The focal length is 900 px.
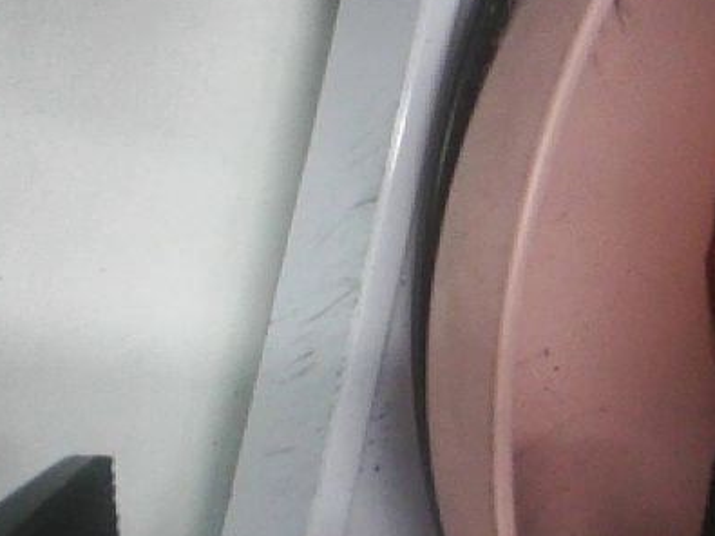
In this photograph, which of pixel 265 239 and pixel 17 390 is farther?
pixel 265 239

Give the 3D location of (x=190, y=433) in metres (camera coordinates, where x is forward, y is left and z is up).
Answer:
(0.195, 0.035, -0.035)

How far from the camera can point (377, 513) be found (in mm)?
169

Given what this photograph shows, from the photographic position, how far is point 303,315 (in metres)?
0.173

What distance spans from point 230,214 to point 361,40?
4.7cm

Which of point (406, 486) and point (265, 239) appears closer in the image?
point (406, 486)

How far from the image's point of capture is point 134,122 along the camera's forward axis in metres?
0.181

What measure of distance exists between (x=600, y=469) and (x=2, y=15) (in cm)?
14.4

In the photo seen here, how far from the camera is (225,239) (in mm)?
195

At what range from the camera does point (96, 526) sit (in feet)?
0.370

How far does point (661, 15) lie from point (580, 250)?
0.160 ft

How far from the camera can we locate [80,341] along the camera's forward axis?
0.179 meters

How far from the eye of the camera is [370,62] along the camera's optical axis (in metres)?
0.170

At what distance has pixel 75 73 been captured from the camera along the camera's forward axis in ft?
0.569

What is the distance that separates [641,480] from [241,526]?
0.086 metres

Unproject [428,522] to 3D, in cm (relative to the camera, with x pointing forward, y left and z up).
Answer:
(17.7, -1.4, -5.0)

